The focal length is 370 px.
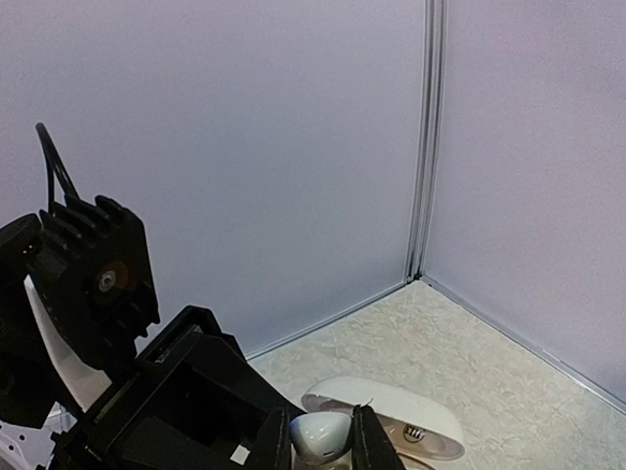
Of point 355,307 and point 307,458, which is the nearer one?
point 307,458

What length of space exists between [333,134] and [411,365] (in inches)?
16.51

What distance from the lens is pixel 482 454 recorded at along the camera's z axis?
1.404ft

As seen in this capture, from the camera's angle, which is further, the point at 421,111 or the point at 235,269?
the point at 421,111

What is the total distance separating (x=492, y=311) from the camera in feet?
2.300

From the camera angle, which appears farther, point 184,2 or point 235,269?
point 235,269

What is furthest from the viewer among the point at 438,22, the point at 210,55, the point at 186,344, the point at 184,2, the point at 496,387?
the point at 438,22

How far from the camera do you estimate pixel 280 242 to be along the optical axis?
62.8 cm

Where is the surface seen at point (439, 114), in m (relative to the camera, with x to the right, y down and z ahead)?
(0.256, -0.243, 0.685)

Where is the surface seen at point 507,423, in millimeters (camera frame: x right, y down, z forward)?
(305, 296, 469)

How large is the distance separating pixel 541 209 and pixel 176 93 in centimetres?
60.6

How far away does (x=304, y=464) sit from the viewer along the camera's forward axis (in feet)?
0.275

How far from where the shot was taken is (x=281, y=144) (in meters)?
0.554

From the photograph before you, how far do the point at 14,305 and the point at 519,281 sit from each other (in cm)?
73.6

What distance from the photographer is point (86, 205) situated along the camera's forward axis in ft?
0.298

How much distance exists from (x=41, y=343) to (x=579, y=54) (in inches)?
27.22

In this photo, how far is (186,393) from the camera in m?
0.137

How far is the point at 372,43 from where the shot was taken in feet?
1.852

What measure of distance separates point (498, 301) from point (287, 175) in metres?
0.494

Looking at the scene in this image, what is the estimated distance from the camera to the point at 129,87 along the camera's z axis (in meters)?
0.397

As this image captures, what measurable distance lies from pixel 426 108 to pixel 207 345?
0.676m

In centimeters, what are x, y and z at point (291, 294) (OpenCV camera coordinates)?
(-4.1, 11.2, 68.9)

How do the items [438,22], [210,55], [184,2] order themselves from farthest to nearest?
[438,22]
[210,55]
[184,2]
